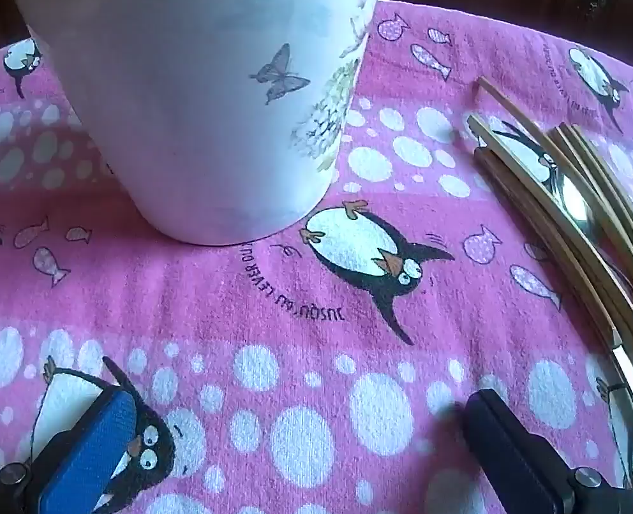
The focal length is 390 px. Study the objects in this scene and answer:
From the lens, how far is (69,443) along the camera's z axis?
0.07m

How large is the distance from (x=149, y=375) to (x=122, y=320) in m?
0.02

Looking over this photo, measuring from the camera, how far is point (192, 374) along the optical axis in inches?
4.20

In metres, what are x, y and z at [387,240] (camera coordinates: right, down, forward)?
(0.026, -0.006, 0.142)

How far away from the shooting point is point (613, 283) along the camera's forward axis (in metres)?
0.12

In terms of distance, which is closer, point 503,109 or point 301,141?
point 301,141

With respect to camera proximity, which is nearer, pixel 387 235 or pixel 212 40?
pixel 212 40

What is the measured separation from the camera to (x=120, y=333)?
0.11 metres

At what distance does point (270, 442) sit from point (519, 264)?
109 mm

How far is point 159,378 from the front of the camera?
10.5cm

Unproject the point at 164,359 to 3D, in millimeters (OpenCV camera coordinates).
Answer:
(-45, 30, 109)

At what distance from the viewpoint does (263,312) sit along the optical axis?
0.12 metres

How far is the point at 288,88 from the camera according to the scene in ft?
0.31

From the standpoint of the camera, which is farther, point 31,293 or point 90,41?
point 31,293

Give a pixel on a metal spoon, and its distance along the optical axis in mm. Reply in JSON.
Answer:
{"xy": [578, 201], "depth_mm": 162}

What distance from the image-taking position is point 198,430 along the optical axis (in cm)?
9.6

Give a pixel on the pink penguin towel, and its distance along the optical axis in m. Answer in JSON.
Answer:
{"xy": [279, 330], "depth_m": 0.117}

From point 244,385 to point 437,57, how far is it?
0.19 meters

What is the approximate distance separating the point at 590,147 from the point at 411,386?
0.18 meters

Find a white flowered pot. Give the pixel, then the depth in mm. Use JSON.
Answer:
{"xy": [205, 80], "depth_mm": 83}
